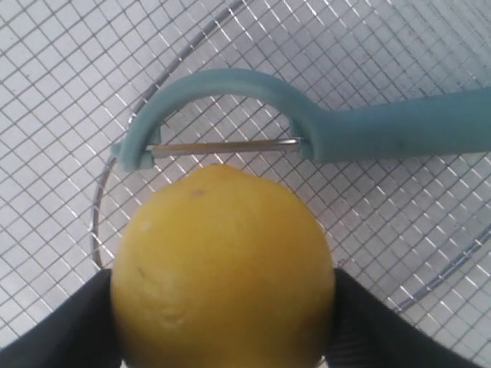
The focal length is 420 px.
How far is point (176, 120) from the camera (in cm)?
15.6
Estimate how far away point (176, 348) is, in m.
0.088
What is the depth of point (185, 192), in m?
0.100
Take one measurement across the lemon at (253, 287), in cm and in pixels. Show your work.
Physical size ~ 5.3 cm
Opposite edges: (111, 287), (334, 287)
Size in pixels = 334 - 111 = 223 px
